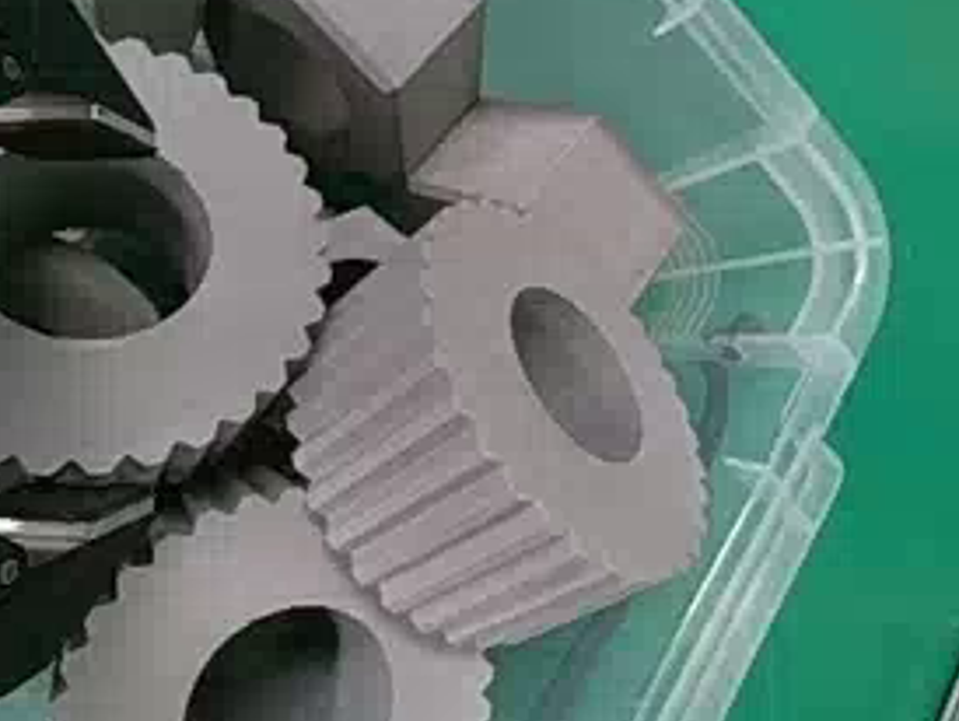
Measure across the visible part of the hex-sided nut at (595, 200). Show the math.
Real size ≈ 8.4 cm
Endpoints: (455, 130), (674, 240)
Size in the image = √((674 − 455)² + (240 − 130)²) = 245 px
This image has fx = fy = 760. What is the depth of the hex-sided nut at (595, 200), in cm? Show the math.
Distance = focal length × real size / size in the image = 760 × 8.4 / 245 = 26.1 cm
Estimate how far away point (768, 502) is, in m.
0.20
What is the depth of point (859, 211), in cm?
22.2
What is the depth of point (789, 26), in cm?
42.2
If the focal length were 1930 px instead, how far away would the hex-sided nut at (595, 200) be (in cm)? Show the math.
Distance = focal length × real size / size in the image = 1930 × 8.4 / 245 = 66.2 cm
